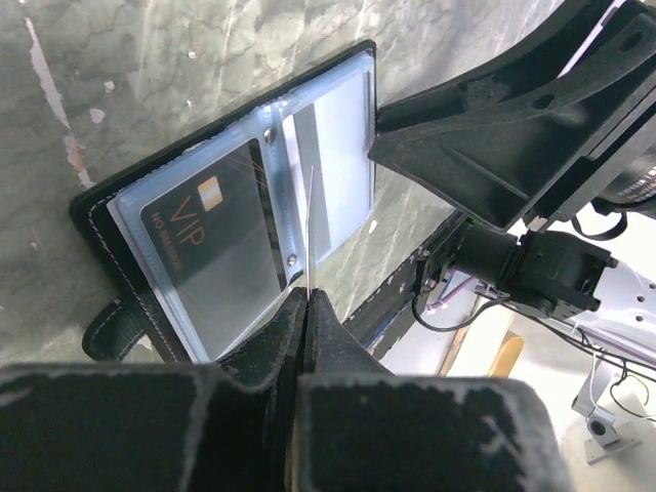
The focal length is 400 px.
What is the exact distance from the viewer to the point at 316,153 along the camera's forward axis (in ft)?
0.596

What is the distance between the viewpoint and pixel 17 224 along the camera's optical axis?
4.14 inches

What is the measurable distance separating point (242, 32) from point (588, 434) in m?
0.937

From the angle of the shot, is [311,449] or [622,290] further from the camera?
[622,290]

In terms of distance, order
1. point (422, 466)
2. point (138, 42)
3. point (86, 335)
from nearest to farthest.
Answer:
point (422, 466) → point (138, 42) → point (86, 335)

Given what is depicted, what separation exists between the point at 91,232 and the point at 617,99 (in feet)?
0.632

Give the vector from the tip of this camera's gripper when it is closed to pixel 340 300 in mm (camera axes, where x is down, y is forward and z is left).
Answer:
(19, 143, -9)

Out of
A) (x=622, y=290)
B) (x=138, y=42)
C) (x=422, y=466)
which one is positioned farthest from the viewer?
(x=622, y=290)

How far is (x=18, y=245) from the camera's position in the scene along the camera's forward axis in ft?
0.352

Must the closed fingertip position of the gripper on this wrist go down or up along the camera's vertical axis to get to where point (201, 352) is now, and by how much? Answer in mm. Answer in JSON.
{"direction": "down", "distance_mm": 25}

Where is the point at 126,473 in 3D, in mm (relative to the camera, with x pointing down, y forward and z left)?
(16, 29, 15)

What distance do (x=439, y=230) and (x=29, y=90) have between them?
0.382 m

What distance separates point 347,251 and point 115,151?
6.84 inches

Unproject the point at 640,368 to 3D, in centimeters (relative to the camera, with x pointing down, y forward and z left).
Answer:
(21.8, 72.4, -57.1)

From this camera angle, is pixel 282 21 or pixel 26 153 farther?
pixel 282 21

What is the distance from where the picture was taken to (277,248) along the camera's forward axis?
0.187 meters

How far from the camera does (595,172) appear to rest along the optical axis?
7.01 inches

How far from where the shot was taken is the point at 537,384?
91.1 cm

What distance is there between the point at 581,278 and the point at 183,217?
0.389m

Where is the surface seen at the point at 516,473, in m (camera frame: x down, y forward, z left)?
(0.016, 0.029, -0.014)

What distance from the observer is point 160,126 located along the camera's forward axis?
127 mm

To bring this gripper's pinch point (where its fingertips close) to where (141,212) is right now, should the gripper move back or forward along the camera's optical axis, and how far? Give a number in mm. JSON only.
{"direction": "back", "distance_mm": 26}

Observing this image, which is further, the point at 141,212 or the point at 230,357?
the point at 141,212

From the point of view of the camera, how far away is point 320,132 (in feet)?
0.586

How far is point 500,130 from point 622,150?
0.049 m

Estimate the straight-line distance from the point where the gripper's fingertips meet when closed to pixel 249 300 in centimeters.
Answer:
5.2

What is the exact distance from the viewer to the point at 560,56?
194 mm
